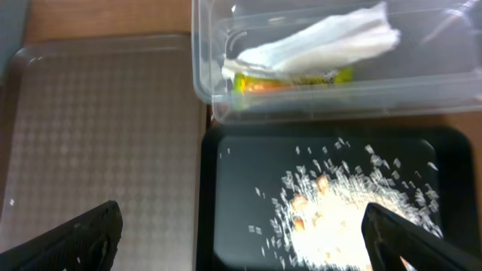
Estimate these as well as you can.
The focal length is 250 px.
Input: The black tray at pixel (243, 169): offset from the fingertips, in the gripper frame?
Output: 0.2 inches to the right, 3.6 inches down, 7.2 inches forward
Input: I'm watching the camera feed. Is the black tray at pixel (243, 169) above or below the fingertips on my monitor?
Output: Above
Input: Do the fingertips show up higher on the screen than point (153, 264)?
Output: Yes
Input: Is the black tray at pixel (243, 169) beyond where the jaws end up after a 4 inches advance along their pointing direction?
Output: Yes
